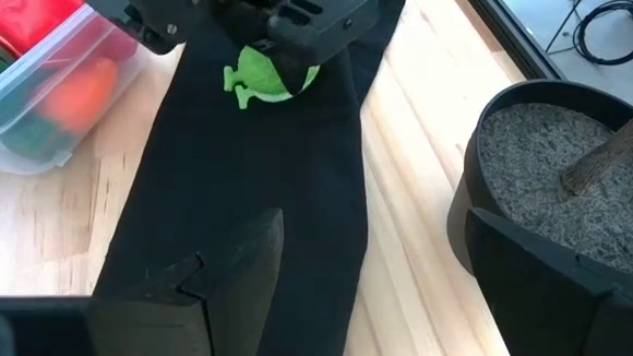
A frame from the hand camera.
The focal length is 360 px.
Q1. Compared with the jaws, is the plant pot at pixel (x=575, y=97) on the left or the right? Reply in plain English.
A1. To line up with the plant pot at pixel (x=575, y=97), the gripper must shift right.

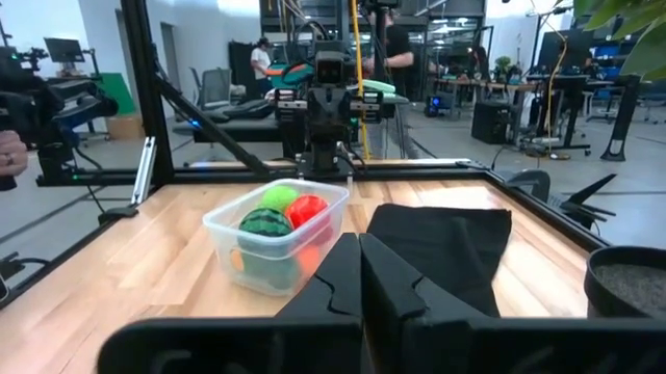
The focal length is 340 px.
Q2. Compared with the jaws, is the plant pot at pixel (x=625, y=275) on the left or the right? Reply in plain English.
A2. To line up with the plant pot at pixel (x=625, y=275), the gripper must shift right.

